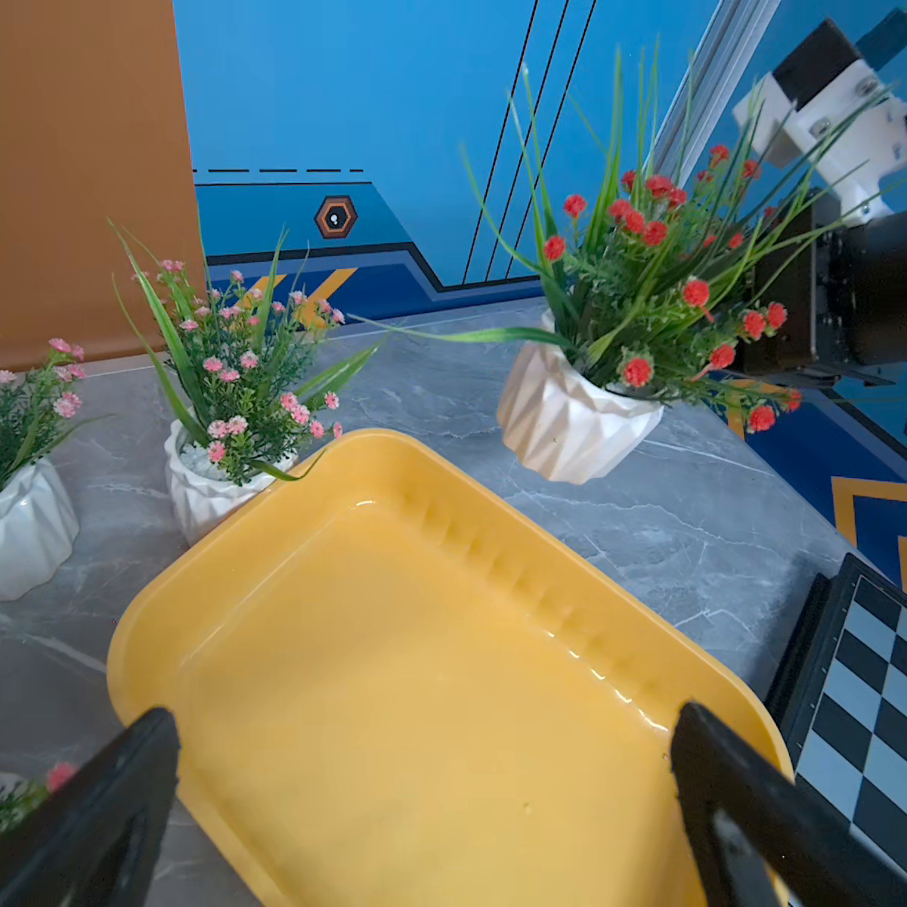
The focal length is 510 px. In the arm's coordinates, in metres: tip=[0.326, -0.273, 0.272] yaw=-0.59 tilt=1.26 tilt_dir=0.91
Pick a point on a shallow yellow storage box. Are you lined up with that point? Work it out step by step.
Shallow yellow storage box: pixel (409, 667)
Going straight down, the gripper lands at: (323, 894)
Offset right in the picture ≈ 0.043 m
Offset up in the picture ≈ 0.117 m
Picture right, in the arm's axes = (cos(yaw), sin(yaw)) = (cos(-0.59), sin(-0.59)) = (0.831, -0.556)
Picture up, in the arm's axes = (-sin(yaw), cos(yaw)) = (0.556, 0.831)
Move = offset right * picture right + offset up * picture up = 0.043 * (0.831, -0.556) + 0.117 * (0.556, 0.831) = (0.101, 0.073) m
New position = tip + move = (0.326, -0.273) + (0.101, 0.073) = (0.427, -0.200) m
Distance to move = sqrt(0.101^2 + 0.073^2) = 0.125 m
Lined up (within 0.02 m)? 0.125 >= 0.02, so no
